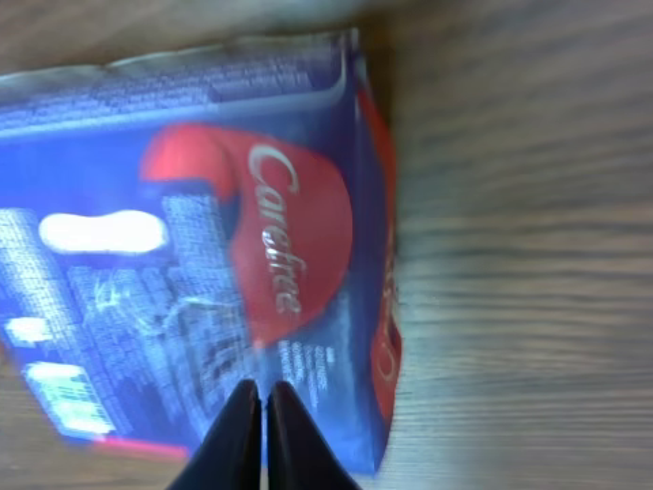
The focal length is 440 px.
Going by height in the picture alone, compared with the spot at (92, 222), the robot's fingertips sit lower.
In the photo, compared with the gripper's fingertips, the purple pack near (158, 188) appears higher.
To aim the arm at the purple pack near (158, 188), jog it 22 millimeters to the left and 43 millimeters up.
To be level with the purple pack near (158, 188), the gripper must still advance 18 millimeters.
